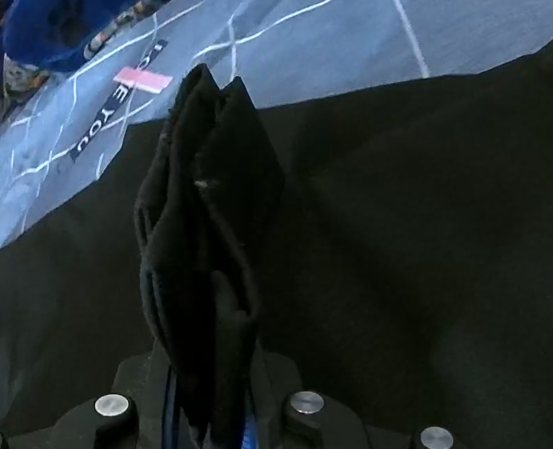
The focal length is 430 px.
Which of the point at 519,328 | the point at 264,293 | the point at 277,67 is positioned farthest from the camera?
the point at 277,67

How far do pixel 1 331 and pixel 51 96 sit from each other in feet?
1.153

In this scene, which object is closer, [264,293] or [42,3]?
[264,293]

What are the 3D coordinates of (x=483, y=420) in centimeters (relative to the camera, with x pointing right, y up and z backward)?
(6.7, -6.0, -11.4)

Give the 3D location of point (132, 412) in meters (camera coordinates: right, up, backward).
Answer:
(-0.027, -0.037, -0.075)

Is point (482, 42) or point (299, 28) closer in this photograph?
point (482, 42)

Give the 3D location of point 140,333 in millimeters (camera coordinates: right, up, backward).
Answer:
(-69, -57, -207)

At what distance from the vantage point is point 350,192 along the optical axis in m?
0.173

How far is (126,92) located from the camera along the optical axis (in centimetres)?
36.8

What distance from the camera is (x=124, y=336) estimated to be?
0.694ft

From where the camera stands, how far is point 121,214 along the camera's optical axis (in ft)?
0.832

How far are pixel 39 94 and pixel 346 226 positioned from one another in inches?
21.62

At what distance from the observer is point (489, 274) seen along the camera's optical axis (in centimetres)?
13.4

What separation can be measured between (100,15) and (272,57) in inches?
11.14

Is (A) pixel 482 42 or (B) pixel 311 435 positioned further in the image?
(A) pixel 482 42

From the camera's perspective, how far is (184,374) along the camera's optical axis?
0.090 m

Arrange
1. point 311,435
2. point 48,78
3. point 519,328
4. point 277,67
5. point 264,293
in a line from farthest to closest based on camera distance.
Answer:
1. point 48,78
2. point 277,67
3. point 264,293
4. point 519,328
5. point 311,435

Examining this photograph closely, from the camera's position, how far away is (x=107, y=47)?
444 mm

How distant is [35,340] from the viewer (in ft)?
0.811

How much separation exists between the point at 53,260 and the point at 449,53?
0.919ft

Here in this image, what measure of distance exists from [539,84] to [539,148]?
0.033 m

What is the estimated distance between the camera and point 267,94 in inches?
10.07
